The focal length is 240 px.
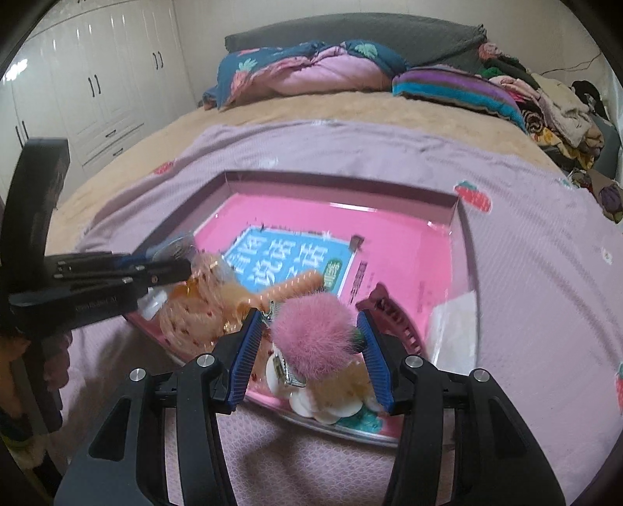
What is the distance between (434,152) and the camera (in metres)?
0.35

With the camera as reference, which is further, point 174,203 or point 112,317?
point 174,203

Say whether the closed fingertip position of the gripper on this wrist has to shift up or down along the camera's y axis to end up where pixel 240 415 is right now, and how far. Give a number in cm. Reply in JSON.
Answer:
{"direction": "down", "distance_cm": 6.9}

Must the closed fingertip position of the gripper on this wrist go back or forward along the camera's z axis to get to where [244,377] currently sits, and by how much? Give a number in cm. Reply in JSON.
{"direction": "back", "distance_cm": 5.2}

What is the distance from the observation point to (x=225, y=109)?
1054 mm

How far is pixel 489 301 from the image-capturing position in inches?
6.13

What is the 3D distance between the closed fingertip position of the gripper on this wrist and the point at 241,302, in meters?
0.05

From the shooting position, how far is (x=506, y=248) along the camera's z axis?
0.19 meters

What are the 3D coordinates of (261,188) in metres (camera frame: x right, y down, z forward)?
(-0.064, -0.088, 0.302)

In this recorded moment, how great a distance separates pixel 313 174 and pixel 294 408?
9.34 inches

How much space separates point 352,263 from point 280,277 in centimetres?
6.4

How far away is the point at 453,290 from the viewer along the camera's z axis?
6.70 inches

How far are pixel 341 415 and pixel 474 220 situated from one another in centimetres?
24.3

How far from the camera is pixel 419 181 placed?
0.29m

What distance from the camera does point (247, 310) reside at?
0.15m

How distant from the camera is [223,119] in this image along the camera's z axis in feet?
2.79

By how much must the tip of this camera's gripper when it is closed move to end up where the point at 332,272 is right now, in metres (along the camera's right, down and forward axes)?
(0.018, -0.022, 0.072)

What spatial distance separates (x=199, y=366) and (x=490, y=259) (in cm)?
24.4

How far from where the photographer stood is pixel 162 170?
15.90 inches

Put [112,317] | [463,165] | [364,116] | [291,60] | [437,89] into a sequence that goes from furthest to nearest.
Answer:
[291,60], [437,89], [364,116], [463,165], [112,317]

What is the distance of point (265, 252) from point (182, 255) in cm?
8.2

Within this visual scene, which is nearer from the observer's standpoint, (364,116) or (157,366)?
(157,366)

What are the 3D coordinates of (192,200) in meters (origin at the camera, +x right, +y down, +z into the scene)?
(-0.147, -0.069, 0.269)

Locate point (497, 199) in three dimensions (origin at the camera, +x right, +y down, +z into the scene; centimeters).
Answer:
(25.7, -7.7, 24.6)

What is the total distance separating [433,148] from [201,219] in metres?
0.41

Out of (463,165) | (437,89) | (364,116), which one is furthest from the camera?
(437,89)

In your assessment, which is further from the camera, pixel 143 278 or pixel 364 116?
pixel 364 116
